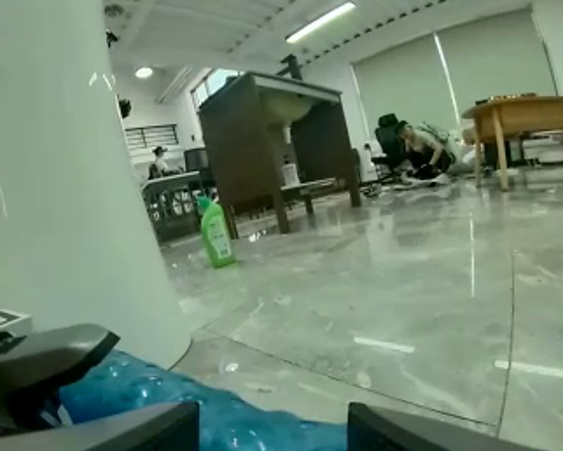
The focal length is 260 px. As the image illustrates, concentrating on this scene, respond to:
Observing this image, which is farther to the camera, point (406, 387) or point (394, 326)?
point (394, 326)

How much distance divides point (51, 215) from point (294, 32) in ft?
15.326

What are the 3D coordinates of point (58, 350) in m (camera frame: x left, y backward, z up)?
(0.105, -0.093, -0.054)

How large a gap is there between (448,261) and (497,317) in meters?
0.212

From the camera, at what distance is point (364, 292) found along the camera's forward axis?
404 mm

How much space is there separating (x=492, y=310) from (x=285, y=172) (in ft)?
4.772

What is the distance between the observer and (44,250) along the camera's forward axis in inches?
8.70

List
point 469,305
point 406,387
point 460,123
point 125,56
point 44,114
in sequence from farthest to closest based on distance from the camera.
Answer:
point 460,123 > point 125,56 > point 469,305 > point 44,114 > point 406,387

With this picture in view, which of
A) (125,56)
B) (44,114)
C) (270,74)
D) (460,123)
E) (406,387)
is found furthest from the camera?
(460,123)

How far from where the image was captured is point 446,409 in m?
0.152

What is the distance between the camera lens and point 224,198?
1481 mm

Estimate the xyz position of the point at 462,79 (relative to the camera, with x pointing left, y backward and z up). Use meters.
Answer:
(-2.928, -3.840, 2.494)

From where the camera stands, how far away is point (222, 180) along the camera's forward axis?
4.765ft

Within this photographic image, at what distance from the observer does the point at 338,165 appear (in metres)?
1.726

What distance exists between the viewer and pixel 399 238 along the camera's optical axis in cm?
68.9

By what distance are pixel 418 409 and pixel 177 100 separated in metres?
5.929

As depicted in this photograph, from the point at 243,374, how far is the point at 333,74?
5818 mm

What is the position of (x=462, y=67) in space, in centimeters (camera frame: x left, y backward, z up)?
(-292.1, -378.4, 269.3)

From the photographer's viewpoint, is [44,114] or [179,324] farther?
[179,324]

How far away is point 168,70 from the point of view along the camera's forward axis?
184.34 inches

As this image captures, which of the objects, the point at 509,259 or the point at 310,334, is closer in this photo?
the point at 310,334

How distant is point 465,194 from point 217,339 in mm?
1386

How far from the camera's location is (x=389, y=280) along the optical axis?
1.405 feet
